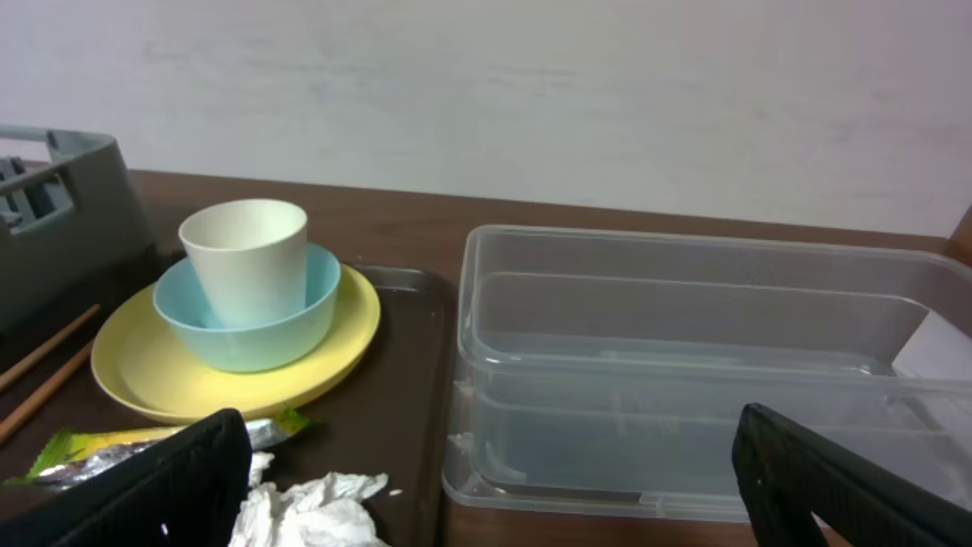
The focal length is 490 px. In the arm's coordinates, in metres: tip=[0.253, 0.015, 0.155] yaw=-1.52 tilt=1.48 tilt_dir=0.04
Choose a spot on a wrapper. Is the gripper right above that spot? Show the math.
Wrapper: pixel (105, 447)
Where the gripper would land: below the image
Offset right in the image ≈ -0.185 m
Offset up in the image ≈ 0.105 m
Image right, in the arm's axes = (cos(yaw), sin(yaw)) = (cos(-1.52), sin(-1.52)) = (0.051, -0.999)
Image up, in the arm's axes = (-sin(yaw), cos(yaw)) = (0.999, 0.051)
Move = offset right * image right + offset up * image up = -0.185 * (0.051, -0.999) + 0.105 * (0.999, 0.051) = (0.095, 0.190) m
Target = tip + move = (0.253, 0.015) + (0.095, 0.190) = (0.348, 0.205) m
Distance to move = sqrt(0.095^2 + 0.190^2) = 0.212 m
Lined up (within 0.02 m)? 0.212 >= 0.02, so no
